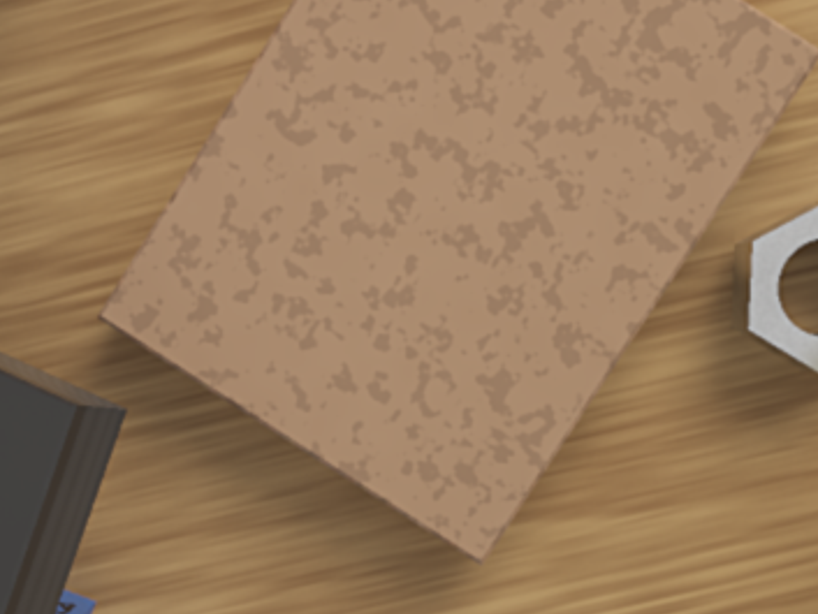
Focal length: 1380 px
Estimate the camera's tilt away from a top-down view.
1 deg
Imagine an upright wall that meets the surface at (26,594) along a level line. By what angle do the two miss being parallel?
23 deg
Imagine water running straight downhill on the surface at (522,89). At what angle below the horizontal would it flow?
0 deg
